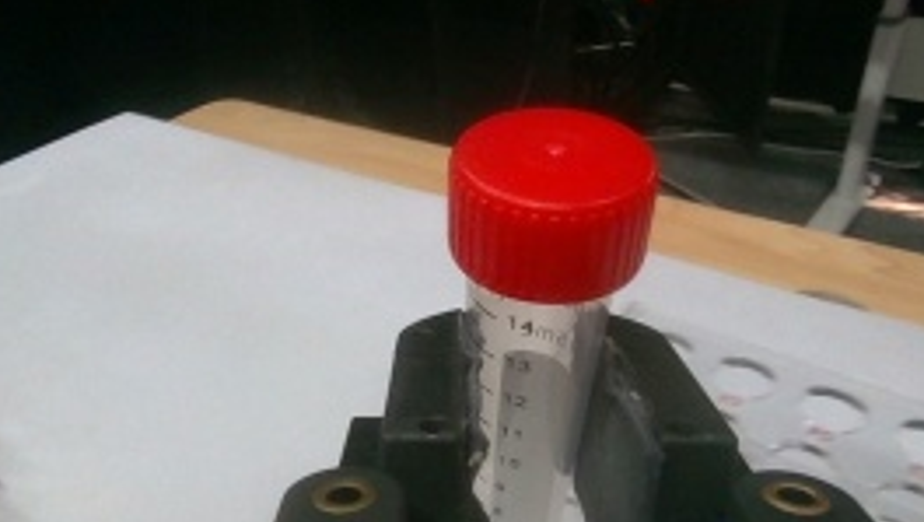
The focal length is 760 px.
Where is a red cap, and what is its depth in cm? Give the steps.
Location: (551, 166)
Edge pixels: (449, 206), (652, 206)
Span in the image = 652 − 449 = 203 px
Physical span ≈ 1.7 cm
Distance = focal length × physical span ÷ span in the image = 760 × 1.7 ÷ 203 = 6.4 cm
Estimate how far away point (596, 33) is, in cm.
177.7
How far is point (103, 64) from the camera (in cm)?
125.5
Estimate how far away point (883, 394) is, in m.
0.203
